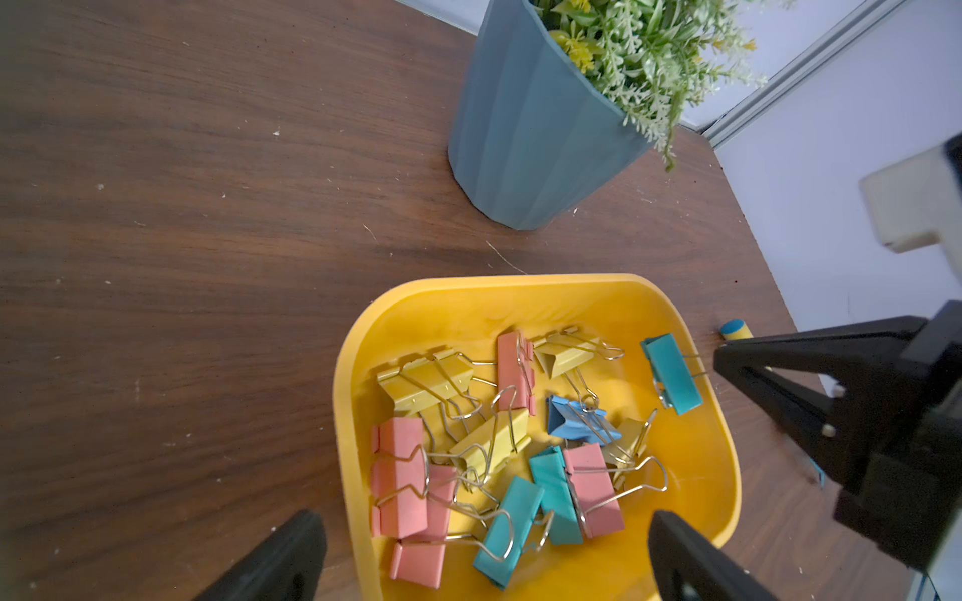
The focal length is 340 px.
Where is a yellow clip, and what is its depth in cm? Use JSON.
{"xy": [416, 382], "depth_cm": 19.0}
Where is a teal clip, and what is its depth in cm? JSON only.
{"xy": [549, 477], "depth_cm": 21.5}
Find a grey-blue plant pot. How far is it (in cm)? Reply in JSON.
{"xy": [539, 144], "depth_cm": 20.3}
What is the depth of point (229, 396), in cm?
16.1
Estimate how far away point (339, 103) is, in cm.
24.4
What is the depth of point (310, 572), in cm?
8.5
